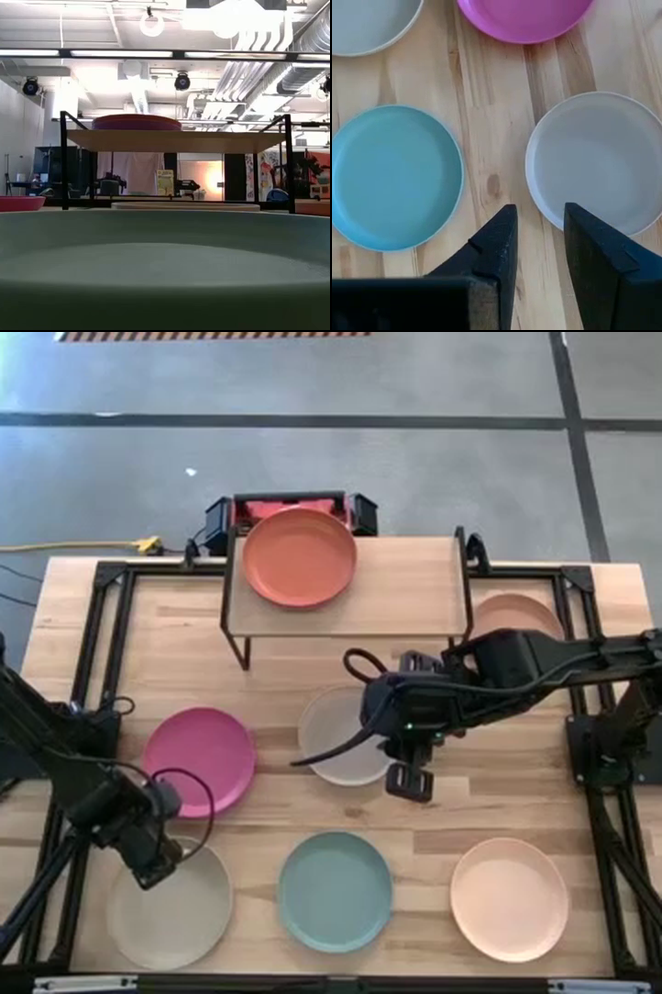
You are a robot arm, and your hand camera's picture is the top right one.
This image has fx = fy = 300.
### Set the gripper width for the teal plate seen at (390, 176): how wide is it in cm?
18.9

